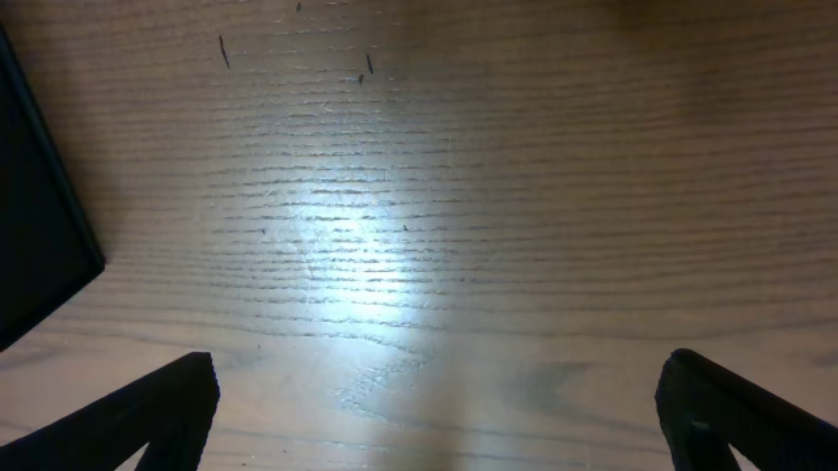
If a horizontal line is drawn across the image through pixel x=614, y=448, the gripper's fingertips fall above it.
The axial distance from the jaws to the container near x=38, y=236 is 7 centimeters.
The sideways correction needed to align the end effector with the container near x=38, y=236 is 15 centimeters left.
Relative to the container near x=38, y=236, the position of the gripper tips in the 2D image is lower.
